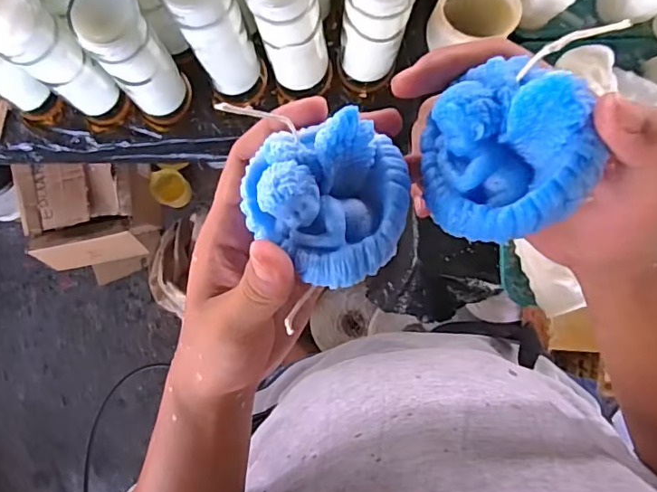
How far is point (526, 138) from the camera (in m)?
0.191
